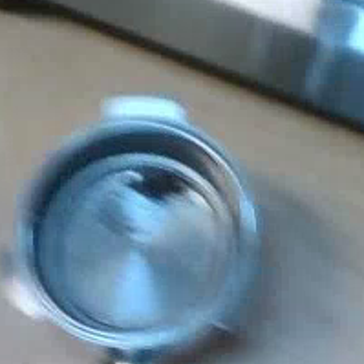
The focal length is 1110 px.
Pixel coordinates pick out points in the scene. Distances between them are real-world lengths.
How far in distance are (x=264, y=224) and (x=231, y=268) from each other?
0.070 metres

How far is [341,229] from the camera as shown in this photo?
33.8 cm

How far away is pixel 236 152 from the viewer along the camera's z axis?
13.82 inches

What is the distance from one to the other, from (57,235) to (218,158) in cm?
4.7

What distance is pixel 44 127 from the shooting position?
1.170 feet

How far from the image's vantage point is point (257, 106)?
358 mm

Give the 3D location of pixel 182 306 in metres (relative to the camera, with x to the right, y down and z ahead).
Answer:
(0.000, 0.031, 0.281)

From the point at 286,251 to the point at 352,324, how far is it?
0.029m

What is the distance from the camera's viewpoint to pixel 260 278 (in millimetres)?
332

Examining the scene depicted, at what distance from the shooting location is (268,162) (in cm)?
34.9

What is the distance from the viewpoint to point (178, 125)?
0.910ft

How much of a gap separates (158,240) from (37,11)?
0.122m

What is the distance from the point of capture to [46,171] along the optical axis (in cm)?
27.5

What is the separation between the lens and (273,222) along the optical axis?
1.115 feet

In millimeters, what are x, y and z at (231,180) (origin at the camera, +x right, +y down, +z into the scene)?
(12, 0, 275)

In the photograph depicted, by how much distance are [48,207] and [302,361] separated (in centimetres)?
9.1

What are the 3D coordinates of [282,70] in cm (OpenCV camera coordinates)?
(2.9, -3.2, 32.4)
